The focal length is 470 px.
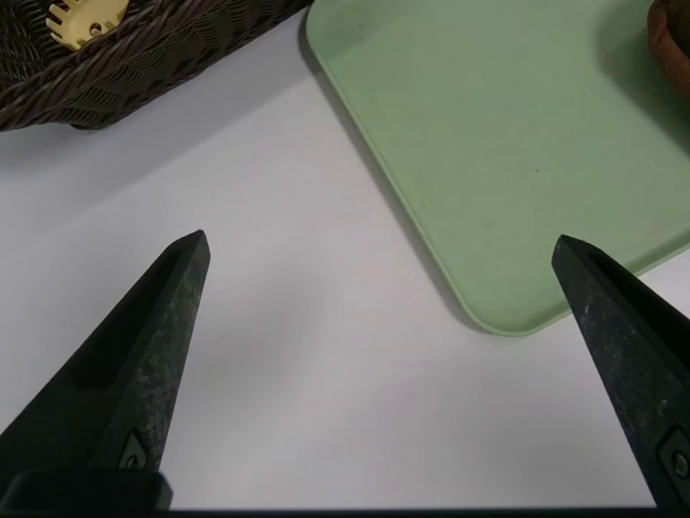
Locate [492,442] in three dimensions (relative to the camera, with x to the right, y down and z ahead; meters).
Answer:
(0.092, 0.113, 0.285)

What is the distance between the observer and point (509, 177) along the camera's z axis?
0.304 metres

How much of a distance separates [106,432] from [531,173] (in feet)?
0.966

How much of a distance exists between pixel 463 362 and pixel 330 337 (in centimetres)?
8.7

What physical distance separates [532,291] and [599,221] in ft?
0.202

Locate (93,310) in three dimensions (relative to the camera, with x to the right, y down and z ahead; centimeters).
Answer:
(-17.9, 3.7, 32.8)

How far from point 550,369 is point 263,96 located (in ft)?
0.876

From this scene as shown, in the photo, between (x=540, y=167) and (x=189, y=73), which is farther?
(x=189, y=73)

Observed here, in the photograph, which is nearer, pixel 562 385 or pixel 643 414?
pixel 643 414

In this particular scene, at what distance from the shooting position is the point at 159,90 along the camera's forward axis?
333mm

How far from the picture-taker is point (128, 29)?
0.777ft

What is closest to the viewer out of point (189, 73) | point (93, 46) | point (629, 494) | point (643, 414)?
point (643, 414)

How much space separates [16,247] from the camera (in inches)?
13.43

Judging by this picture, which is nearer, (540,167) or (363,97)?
(540,167)

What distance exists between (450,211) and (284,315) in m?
0.129

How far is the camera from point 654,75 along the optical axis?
11.83 inches

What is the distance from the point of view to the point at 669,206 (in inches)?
11.39

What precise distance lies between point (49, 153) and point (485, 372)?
1.153 feet

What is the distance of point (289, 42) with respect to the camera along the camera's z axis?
0.337 m

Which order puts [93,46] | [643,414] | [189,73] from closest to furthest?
[643,414]
[93,46]
[189,73]

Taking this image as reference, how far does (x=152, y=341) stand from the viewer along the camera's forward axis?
3.27 inches

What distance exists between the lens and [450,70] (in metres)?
0.317

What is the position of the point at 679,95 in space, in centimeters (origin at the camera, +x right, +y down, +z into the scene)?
(21.6, -10.5, 29.7)
